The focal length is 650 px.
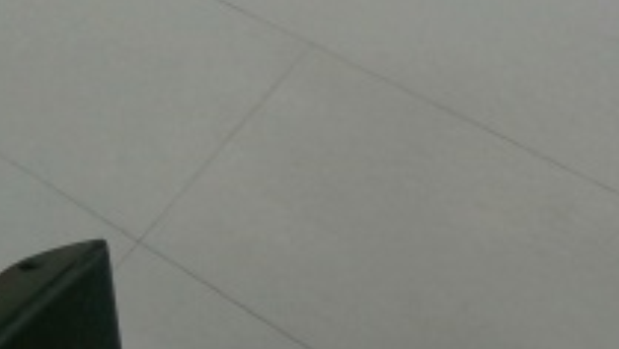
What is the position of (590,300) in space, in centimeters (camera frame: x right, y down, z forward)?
(8.3, 3.7, 18.0)

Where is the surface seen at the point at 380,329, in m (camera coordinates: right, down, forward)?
(0.020, 0.044, 0.180)

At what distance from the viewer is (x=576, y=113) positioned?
0.21 m

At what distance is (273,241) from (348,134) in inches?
1.77

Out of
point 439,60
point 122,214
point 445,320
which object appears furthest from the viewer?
point 439,60

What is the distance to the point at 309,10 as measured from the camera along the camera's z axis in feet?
0.81

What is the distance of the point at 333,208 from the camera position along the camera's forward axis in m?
0.20

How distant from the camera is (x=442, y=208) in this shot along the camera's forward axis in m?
0.20

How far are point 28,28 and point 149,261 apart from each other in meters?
0.11

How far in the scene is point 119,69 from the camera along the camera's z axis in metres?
0.24

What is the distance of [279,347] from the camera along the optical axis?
180 mm

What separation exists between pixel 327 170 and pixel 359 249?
30 millimetres

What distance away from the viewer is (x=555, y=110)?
0.707 feet

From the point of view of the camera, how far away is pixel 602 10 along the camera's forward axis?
0.24 meters

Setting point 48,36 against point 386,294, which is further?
point 48,36

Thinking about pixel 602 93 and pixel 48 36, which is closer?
pixel 602 93

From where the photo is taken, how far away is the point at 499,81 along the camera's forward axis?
22.4 cm

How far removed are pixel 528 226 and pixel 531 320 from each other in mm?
31

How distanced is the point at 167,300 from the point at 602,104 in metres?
0.16

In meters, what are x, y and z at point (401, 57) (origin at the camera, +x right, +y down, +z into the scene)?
(0.033, -0.041, 0.232)

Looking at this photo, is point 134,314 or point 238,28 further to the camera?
point 238,28

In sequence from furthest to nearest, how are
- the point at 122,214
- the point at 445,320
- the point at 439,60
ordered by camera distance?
the point at 439,60 > the point at 122,214 > the point at 445,320
